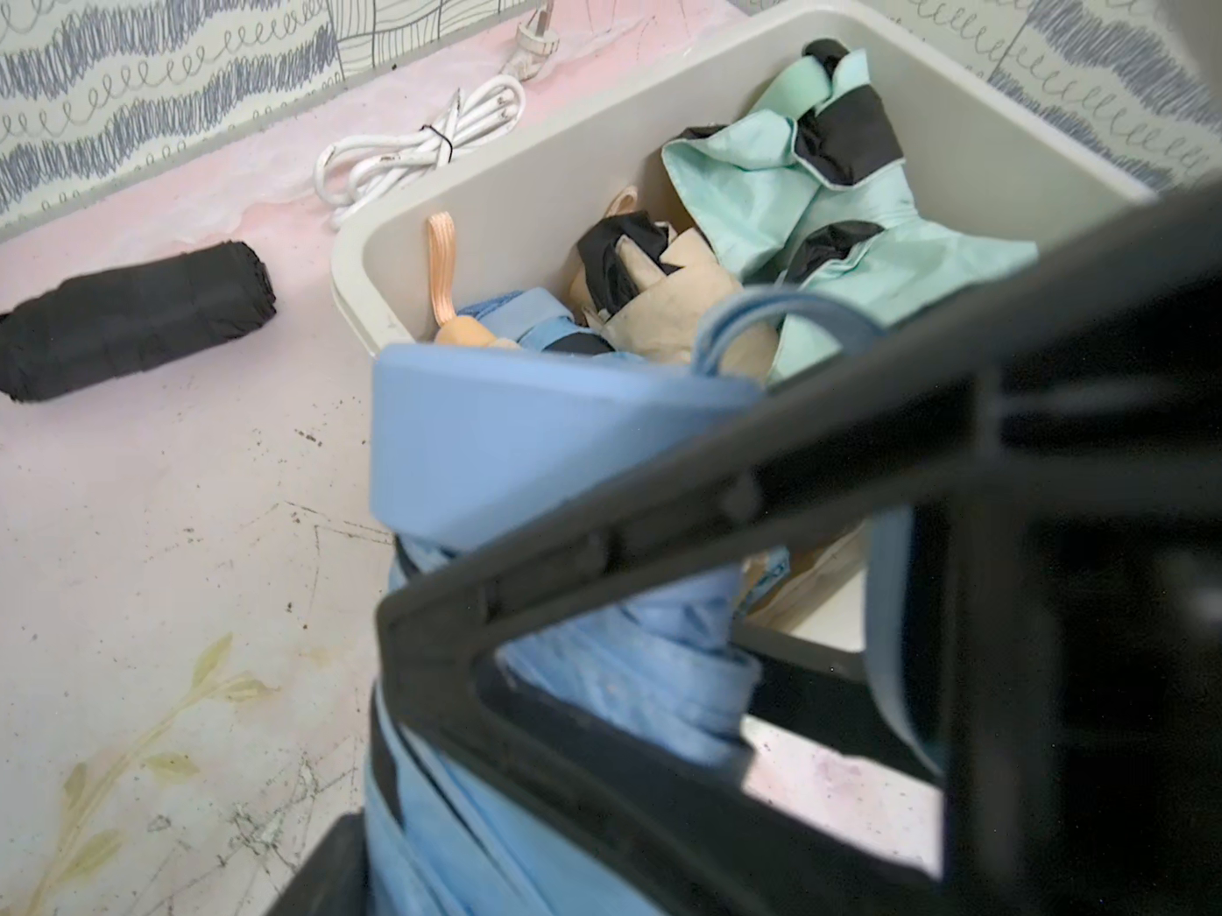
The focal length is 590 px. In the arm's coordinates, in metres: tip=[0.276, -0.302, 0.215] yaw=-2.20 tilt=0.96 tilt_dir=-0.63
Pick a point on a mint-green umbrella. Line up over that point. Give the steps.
Mint-green umbrella: at (833, 237)
Where the gripper would land: (520, 849)
Gap right in the image: about 0.137 m
Gap up in the image: about 0.222 m
Image right, in the arm's axes = (cos(yaw), sin(yaw)) = (cos(-2.20), sin(-2.20)) = (-0.589, -0.808)
Image up, in the arm's axes = (-sin(yaw), cos(yaw)) = (0.808, -0.589)
Move = gap right * image right + gap up * image up = 0.137 * (-0.589, -0.808) + 0.222 * (0.808, -0.589) = (0.099, -0.241) m
Goal = tip + move = (0.276, -0.302) + (0.099, -0.241) = (0.375, -0.543) m
Length of the move = sqrt(0.099^2 + (-0.241)^2) = 0.261 m
Lined up before the move (within 0.02 m)? 0.261 >= 0.02, so no
